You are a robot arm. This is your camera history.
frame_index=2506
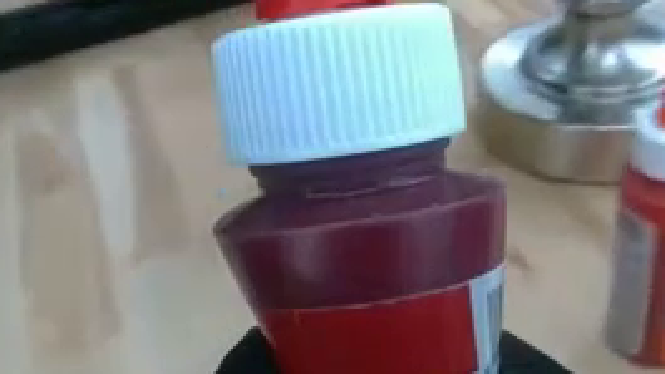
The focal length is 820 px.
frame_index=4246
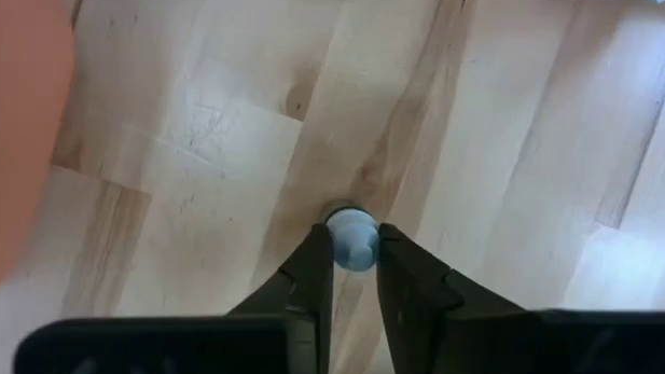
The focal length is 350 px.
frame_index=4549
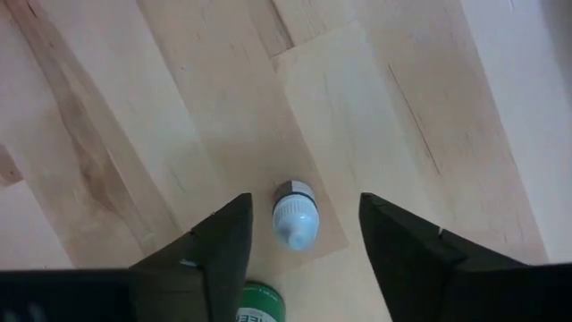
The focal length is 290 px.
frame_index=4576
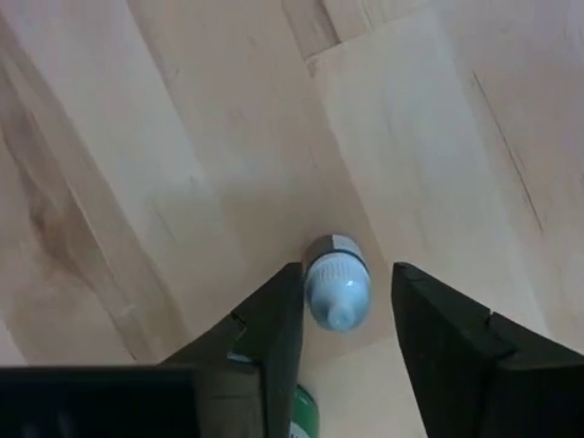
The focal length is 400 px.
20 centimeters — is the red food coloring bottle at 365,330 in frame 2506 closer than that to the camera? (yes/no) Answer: Yes.
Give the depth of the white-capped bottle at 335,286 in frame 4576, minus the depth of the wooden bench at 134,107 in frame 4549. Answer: -4.3 centimeters.
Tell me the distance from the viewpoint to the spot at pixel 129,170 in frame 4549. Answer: 14.0 centimeters.
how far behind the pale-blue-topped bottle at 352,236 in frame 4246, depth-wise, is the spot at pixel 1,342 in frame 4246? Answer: 2.7 centimeters.
